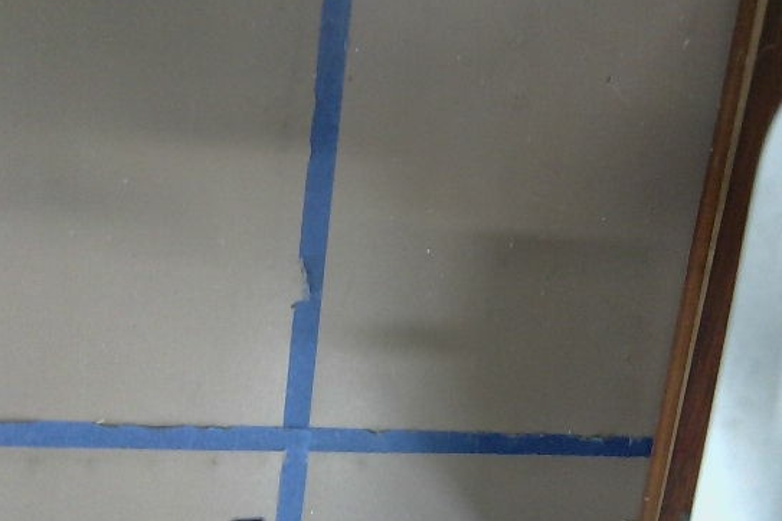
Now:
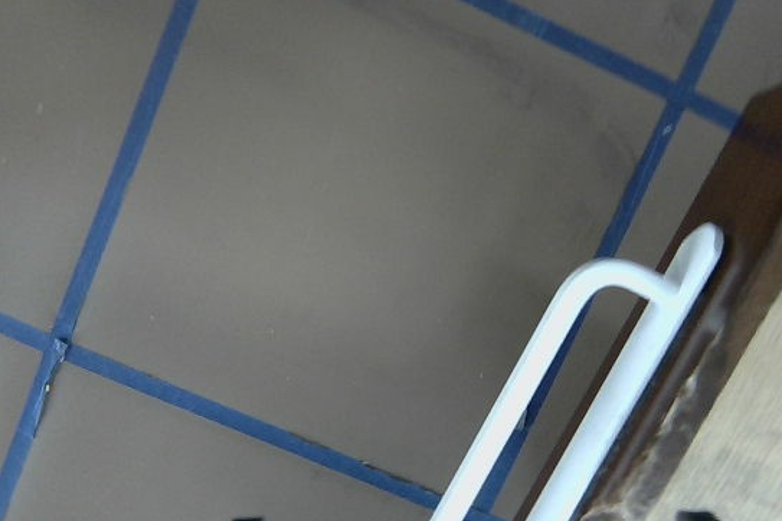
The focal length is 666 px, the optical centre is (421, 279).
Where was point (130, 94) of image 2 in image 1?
out of view
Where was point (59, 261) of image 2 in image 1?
out of view
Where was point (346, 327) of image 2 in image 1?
out of view
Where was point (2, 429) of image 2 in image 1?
out of view
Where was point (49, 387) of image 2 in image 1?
out of view
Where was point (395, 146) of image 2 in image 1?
out of view
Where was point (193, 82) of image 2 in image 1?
out of view
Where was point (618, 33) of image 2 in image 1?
out of view
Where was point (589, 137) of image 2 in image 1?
out of view
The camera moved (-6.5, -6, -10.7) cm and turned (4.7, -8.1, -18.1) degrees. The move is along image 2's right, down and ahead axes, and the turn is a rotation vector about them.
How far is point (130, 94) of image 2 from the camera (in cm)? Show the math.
In image 1: out of view, so can't triangulate
Estimated depth ≈ 32.0 cm
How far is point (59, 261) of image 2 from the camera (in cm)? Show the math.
In image 1: out of view, so can't triangulate
Estimated depth ≈ 33.1 cm
